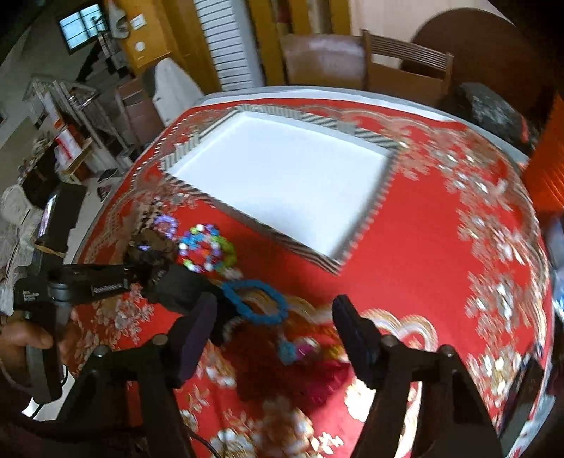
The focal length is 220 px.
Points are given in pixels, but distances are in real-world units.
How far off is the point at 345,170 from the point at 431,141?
9.16 inches

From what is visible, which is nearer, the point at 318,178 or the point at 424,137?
the point at 318,178

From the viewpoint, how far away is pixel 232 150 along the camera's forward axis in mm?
355

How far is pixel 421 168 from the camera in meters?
0.278

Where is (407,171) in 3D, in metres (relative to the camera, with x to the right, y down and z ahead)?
(0.211, -0.110, 0.278)

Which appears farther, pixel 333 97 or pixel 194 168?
pixel 333 97

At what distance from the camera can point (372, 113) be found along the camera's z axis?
0.373m

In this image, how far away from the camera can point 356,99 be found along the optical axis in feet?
1.357

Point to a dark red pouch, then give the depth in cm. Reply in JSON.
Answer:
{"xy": [293, 373], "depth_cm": 17.5}

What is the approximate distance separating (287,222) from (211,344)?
0.540 ft

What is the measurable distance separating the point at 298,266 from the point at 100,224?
0.399 meters

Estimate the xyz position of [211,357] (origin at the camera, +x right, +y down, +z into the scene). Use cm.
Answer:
(-6.4, 12.2, 19.6)

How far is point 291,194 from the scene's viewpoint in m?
0.281

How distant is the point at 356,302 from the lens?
0.202 meters

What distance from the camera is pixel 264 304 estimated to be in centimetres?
21.7

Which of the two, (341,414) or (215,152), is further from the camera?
(215,152)

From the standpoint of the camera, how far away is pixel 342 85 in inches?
29.34

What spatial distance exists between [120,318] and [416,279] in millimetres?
379

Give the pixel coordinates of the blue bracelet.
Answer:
(254, 299)

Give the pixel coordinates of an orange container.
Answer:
[550,169]

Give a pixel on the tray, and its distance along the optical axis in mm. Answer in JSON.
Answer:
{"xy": [370, 208], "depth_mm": 226}
